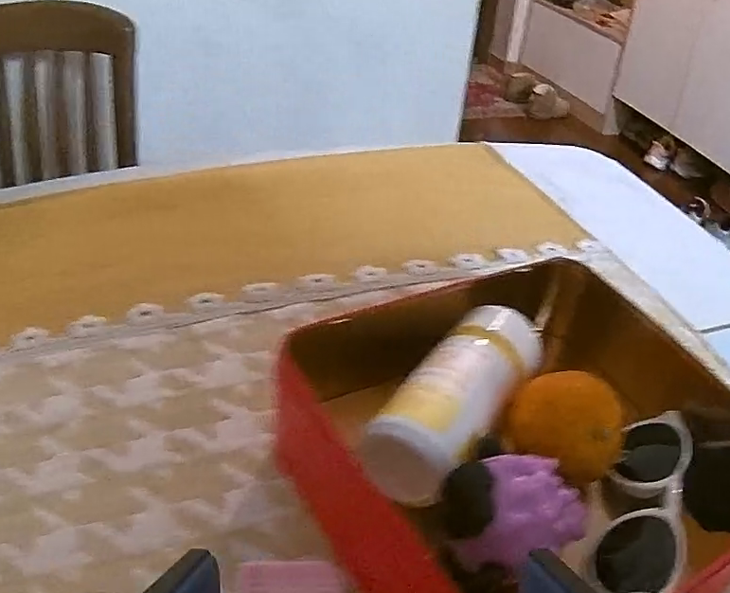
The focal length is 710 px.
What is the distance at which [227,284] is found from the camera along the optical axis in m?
0.428

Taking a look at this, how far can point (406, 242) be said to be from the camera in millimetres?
484

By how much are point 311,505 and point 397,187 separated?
308 mm

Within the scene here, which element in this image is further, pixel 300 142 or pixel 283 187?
pixel 300 142

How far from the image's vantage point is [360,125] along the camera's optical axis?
1376mm

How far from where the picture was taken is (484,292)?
359mm

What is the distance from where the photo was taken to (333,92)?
1.308 meters

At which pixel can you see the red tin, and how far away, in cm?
(378, 528), 24.0 cm

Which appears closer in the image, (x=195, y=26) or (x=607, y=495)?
(x=607, y=495)

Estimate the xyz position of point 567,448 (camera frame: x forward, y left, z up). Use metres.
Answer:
(0.287, -0.086, -0.063)

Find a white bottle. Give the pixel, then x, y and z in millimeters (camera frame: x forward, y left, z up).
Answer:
(453, 407), at (292, -37, -46)

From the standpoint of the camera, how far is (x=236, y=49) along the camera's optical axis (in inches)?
46.47

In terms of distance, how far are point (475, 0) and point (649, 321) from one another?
1.139 m

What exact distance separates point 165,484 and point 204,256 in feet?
0.597

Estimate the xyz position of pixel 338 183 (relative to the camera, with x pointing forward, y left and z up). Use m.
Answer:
(0.542, 0.020, 0.087)

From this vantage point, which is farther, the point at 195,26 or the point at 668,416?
the point at 195,26

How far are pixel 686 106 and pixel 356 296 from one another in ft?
7.436

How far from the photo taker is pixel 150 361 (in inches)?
14.55

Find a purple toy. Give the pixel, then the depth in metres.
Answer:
[528, 512], 0.253 metres

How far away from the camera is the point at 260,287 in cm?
42.8
